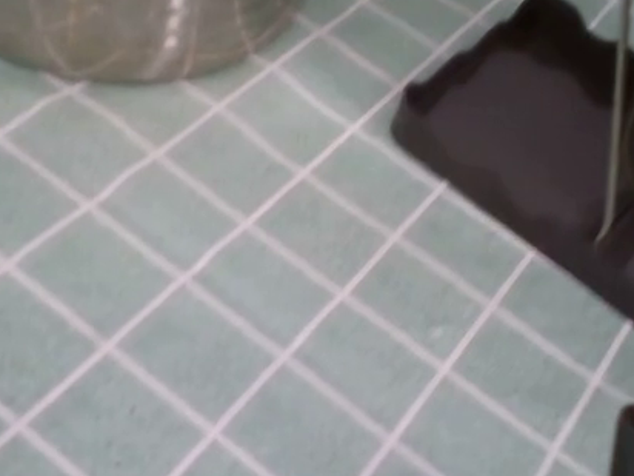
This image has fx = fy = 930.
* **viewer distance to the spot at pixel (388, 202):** 38.2cm.
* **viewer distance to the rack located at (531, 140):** 43.2cm.
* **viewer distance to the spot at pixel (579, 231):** 37.2cm.
